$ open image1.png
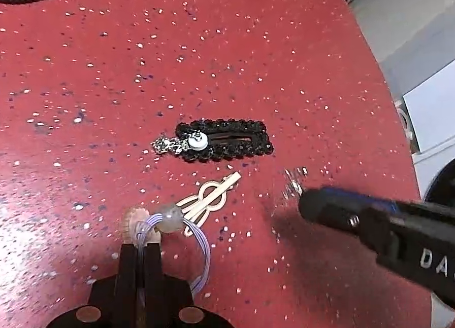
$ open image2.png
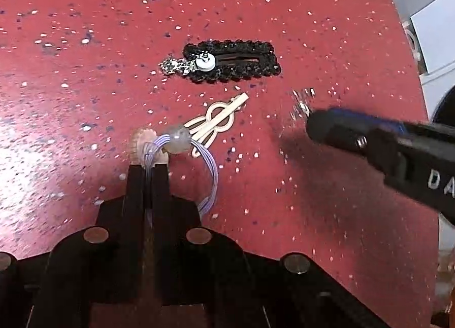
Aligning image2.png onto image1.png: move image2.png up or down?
down

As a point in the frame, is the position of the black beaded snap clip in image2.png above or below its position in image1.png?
above

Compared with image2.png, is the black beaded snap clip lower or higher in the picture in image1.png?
lower

